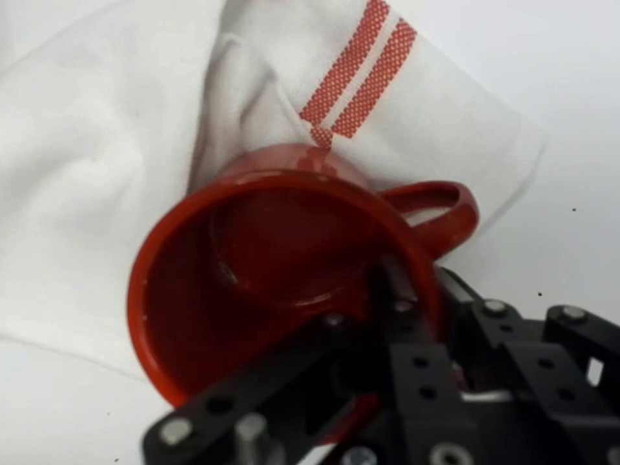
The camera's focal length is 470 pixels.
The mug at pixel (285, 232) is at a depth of 0.206 meters.
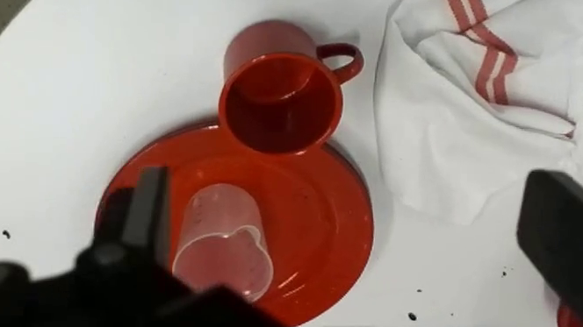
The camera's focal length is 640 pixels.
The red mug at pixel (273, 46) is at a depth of 0.476 meters.
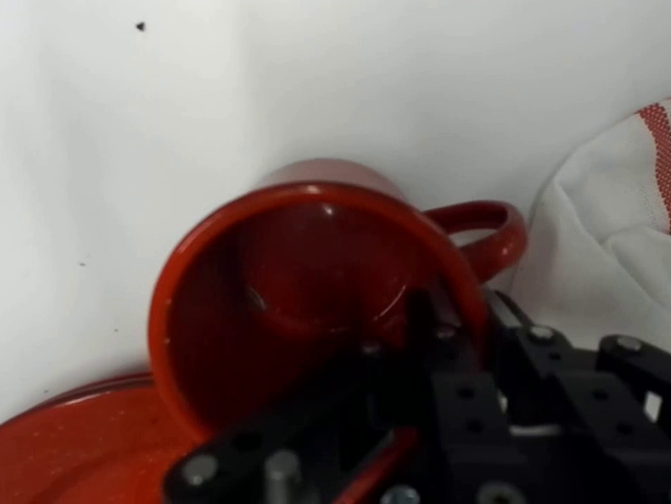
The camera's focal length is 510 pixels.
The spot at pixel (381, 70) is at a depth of 0.200 meters.
